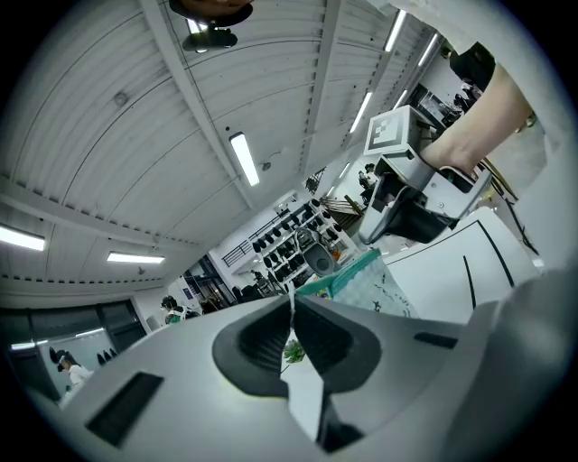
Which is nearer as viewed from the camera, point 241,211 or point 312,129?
point 312,129

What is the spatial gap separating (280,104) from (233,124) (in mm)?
799

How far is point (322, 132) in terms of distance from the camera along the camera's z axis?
9.393ft

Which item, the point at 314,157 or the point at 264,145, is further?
the point at 314,157

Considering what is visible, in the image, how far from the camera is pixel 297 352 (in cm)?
27.3

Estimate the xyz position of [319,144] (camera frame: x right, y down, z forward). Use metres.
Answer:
(0.807, -2.340, 3.306)

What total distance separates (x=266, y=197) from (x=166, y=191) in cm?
257.1

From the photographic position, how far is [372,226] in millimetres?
178

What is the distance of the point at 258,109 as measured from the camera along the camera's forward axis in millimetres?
1512

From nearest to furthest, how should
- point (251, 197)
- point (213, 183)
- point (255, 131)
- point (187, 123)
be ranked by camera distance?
1. point (187, 123)
2. point (255, 131)
3. point (213, 183)
4. point (251, 197)

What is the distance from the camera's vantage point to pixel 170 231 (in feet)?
7.09

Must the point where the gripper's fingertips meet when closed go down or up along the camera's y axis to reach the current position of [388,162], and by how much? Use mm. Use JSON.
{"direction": "up", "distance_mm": 134}

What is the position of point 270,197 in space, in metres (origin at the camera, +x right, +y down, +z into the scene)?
(-0.547, -0.963, 3.823)

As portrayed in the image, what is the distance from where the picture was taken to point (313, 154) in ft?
11.77

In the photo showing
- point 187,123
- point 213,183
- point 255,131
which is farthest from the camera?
point 213,183

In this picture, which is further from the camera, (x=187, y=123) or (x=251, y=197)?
(x=251, y=197)

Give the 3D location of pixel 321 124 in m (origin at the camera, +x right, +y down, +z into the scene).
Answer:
(0.705, -2.393, 2.554)

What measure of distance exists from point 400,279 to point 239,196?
318.4 cm

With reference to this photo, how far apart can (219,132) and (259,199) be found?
7.762 ft

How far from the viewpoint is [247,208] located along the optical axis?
370.3 cm

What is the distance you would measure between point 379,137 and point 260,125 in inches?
90.64

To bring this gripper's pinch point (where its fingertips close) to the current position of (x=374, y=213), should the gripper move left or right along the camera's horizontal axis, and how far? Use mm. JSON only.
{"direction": "right", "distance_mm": 111}

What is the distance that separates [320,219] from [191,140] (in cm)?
292.6

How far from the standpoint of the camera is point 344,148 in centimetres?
416.9

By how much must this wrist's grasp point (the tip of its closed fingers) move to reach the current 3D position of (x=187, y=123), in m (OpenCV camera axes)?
(-1.143, -1.252, 0.951)

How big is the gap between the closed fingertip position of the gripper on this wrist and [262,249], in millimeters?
3016

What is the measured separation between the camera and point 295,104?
1.77 metres
